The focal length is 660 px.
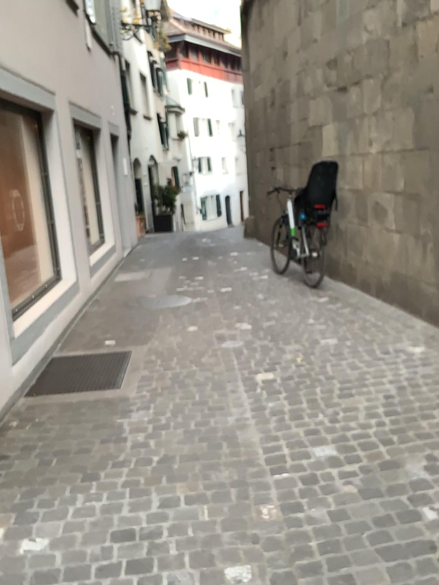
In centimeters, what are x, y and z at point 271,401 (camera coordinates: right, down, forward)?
(31, 66, 402)

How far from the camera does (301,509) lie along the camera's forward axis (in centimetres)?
279

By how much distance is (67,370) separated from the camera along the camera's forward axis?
4938 mm

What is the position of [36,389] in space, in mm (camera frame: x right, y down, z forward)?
(-1259, 666, 4609)

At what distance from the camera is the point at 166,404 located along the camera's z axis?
13.5ft

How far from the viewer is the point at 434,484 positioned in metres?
2.82

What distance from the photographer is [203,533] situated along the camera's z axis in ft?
8.77

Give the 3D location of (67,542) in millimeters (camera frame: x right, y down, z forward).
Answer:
(-604, 999, 2666)

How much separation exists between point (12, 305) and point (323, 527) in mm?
2846

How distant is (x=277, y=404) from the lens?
395 cm

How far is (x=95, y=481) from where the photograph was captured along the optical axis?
317 cm

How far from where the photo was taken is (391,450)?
10.4 feet

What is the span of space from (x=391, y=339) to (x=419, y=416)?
1.42 meters

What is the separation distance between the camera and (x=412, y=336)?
4.86 meters
